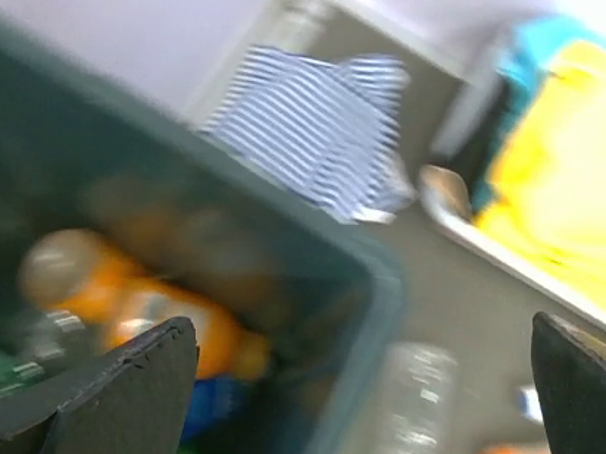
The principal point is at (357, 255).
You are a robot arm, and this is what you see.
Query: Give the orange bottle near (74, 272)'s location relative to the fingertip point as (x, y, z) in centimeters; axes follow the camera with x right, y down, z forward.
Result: -21.1, -0.6, 27.5
